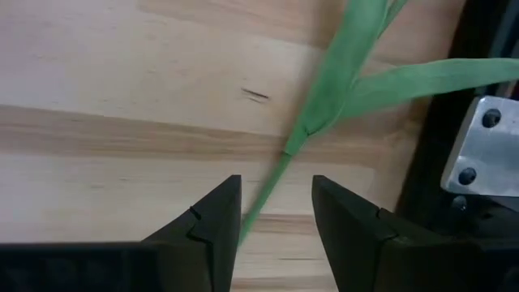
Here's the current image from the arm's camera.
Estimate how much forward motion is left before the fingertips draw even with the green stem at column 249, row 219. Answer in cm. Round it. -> approximately 3cm
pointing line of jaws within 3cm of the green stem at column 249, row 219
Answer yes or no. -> no
